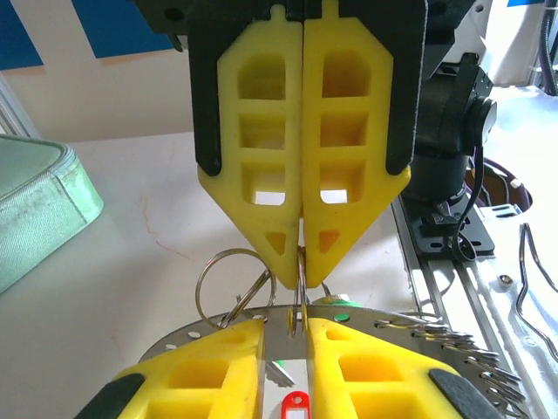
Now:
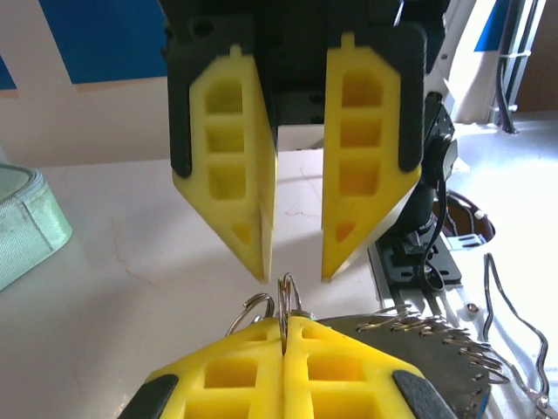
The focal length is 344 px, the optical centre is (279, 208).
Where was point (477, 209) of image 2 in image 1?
[513, 177]
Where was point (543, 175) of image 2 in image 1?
out of view
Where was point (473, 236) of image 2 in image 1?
[508, 206]
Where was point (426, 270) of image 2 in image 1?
[458, 240]
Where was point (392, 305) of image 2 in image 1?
[421, 275]
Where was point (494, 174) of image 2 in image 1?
[533, 140]
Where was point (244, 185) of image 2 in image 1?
moved
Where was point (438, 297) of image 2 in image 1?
[469, 268]
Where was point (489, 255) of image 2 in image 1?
[526, 225]
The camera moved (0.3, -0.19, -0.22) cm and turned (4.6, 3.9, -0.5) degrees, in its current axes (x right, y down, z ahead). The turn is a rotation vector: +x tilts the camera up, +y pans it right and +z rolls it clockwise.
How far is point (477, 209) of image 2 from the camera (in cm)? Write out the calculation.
Same point in image 1: (513, 177)
Lens distortion: small
Corrected for the turn = (513, 177) rotated by (-4.6, -3.9, 0.5) degrees = (480, 207)
Shift in x = 480 - 477 = 3 px, too small to triangulate
Depth ≈ 41.1 cm
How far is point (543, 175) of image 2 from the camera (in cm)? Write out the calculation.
Same point in image 1: out of view, so can't triangulate
Depth ≈ 47.1 cm
